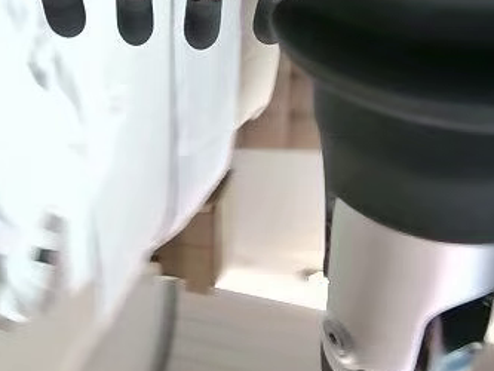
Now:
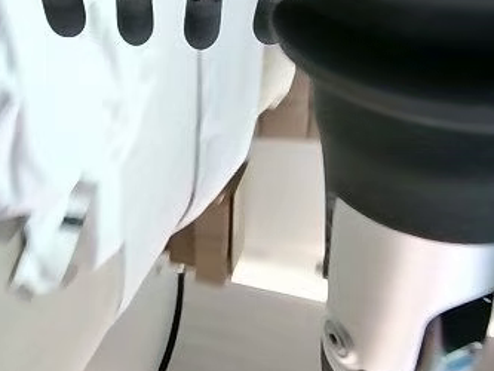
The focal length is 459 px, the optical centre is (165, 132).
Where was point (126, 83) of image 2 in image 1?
[95, 121]
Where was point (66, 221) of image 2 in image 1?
[40, 253]
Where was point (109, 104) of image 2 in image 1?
[77, 144]
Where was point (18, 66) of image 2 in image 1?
out of view
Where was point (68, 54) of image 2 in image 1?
[35, 105]
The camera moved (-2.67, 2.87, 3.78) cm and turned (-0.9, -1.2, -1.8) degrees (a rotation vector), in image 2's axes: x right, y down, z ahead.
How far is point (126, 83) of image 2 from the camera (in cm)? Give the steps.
Match in image 1: (95, 121)
Lens distortion: small
Without the rotation = (95, 121) rotated by (0.9, 1.2, 1.8) degrees = (105, 112)
Parallax in y = 112 − 83 = 29 px
Pixels from centre = 112 − 132 = -20 px
Depth = (focal length × move down − pixels from centre × move ahead) / parallax = (459 × 2.87 − (-20) × 3.78) / 29 = (1317.33 − (-75.6)) / 29 = 1392.93 / 29 = 48.0 cm
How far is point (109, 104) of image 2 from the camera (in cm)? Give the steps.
Match in image 1: (77, 144)
Lens distortion: small
Without the rotation = (77, 144) rotated by (0.9, 1.2, 1.8) degrees = (87, 134)
Parallax in y = 134 − 104 = 30 px
Pixels from centre = 134 − 132 = 2 px
Depth = (focal length × move down − pixels from centre × move ahead) / parallax = (459 × 2.87 − 2 × 3.78) / 30 = (1317.33 − 7.56) / 30 = 1309.77 / 30 = 43.7 cm
